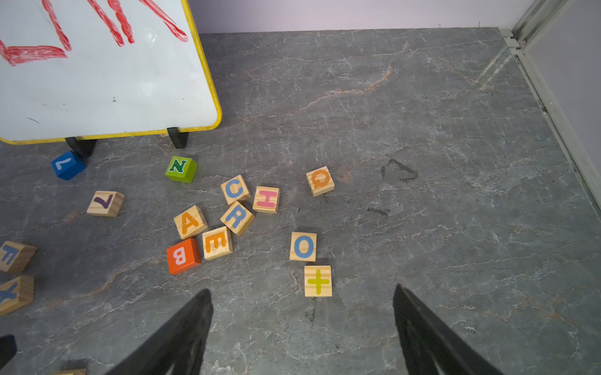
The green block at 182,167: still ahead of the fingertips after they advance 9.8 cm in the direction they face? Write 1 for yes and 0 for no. 1
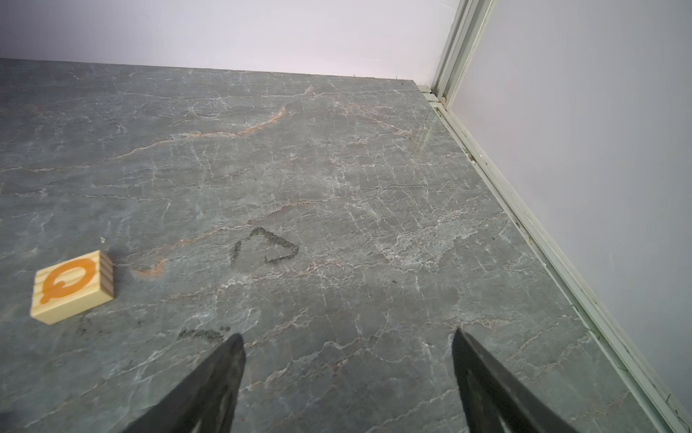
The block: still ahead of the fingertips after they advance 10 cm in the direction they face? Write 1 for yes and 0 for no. 0
